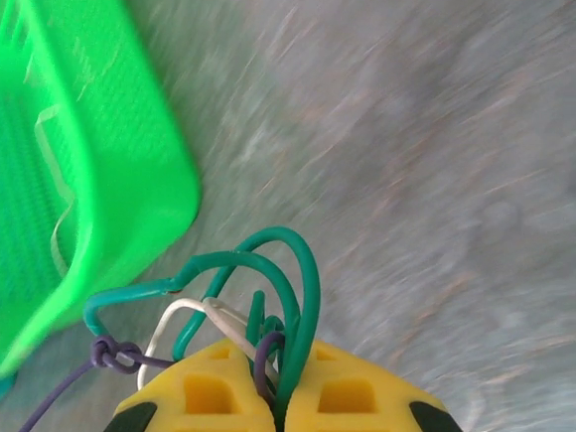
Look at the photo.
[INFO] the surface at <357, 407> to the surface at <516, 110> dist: 5.3 in
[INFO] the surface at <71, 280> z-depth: 7.5 in
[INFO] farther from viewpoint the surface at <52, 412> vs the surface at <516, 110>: the surface at <52, 412>
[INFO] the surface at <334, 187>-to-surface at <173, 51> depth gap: 3.1 in
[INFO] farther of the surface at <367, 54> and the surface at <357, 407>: the surface at <367, 54>
